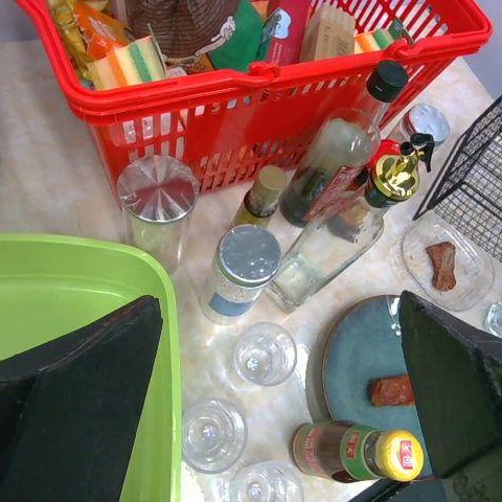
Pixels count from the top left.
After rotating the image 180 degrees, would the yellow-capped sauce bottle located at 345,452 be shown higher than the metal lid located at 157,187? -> yes
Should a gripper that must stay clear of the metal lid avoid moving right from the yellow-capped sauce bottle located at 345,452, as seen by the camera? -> no
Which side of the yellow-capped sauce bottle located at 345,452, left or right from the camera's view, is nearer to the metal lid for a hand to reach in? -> left
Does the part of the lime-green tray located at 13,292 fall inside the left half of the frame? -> yes
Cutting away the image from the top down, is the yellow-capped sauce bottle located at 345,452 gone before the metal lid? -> no
